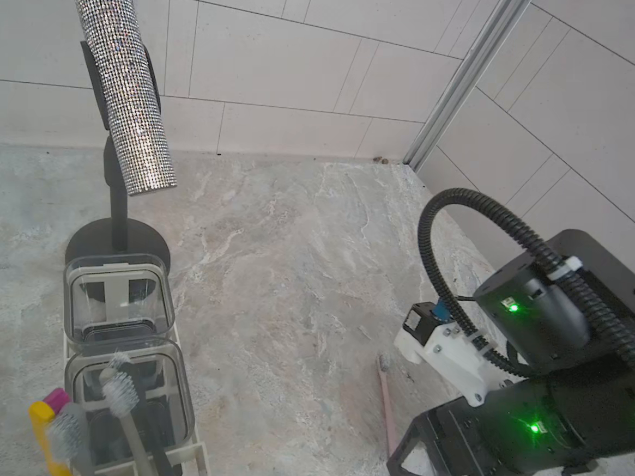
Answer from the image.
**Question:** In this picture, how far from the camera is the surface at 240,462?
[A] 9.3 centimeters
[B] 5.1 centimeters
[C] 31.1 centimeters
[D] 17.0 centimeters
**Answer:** [C] 31.1 centimeters

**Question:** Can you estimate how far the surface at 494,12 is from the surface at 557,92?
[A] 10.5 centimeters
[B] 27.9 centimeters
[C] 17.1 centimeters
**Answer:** [C] 17.1 centimeters

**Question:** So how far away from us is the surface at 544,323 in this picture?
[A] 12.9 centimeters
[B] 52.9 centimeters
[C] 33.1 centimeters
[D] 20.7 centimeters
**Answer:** [D] 20.7 centimeters

